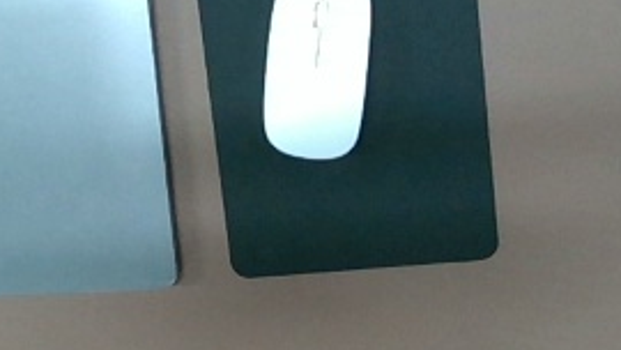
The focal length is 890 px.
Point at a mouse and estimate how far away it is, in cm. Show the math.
Pixel: (316, 70)
Opposite edges: (268, 58), (366, 68)
Size in pixels = √((366 − 268)² + (68 − 58)²) = 99 px
Physical size ≈ 5.7 cm
Depth = focal length × physical size ÷ size in pixels = 890 × 5.7 ÷ 99 = 51.2 cm
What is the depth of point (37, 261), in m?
0.556
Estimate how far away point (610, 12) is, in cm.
50.9
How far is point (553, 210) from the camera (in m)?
0.528
